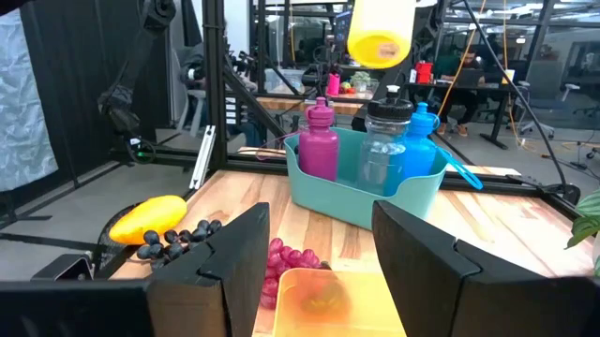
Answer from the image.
the bin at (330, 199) offset left or right of the jaws (cm; positive means left)	-4.3
the magenta bottle range from camera (cm)	52.5
TCP advance needed to reach the bin (cm)	36.8
